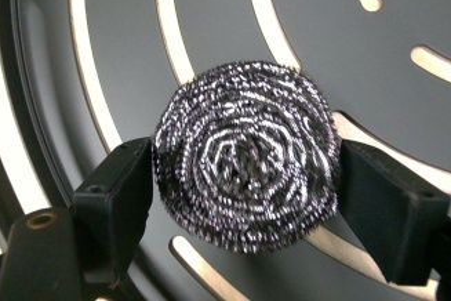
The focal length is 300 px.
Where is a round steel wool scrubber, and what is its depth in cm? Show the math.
Pixel: (248, 142)
Endpoints: (153, 158), (337, 158)
Size in pixels = 337 − 153 = 184 px
True size ≈ 4.8 cm
Distance from the camera = focal length × true size ÷ size in pixels = 300 × 4.8 ÷ 184 = 7.8 cm
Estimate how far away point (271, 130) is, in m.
0.072
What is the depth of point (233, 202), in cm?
7.3
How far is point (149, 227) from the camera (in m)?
0.126
